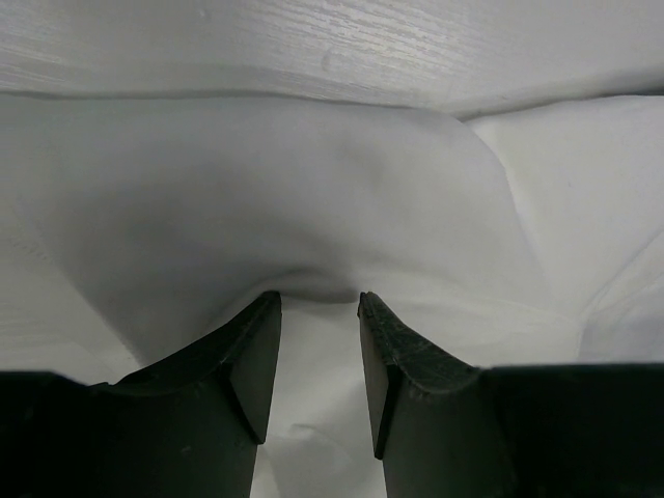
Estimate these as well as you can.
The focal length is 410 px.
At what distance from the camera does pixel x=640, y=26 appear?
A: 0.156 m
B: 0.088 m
A
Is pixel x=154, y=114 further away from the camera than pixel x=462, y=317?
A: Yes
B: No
B
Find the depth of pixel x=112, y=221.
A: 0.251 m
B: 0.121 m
B
